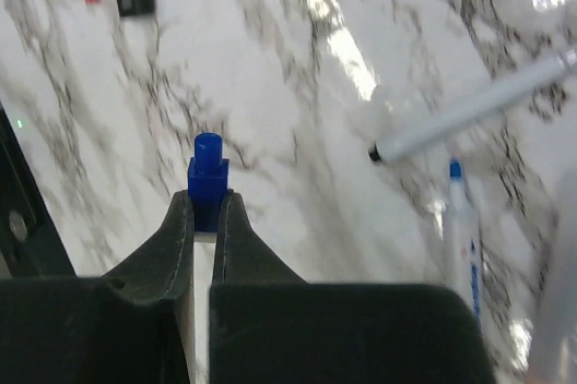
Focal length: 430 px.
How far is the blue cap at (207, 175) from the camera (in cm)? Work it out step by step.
Real size ≈ 3.2 cm
Endpoints: (204, 231), (211, 133)
Apparent size = √((211 − 204)² + (231 − 133)²) = 98 px
Depth = focal length × real size ÷ apparent size = 430 × 3.2 ÷ 98 = 14.0 cm
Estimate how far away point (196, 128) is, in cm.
24.7
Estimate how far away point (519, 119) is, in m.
0.151
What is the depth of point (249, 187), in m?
0.232
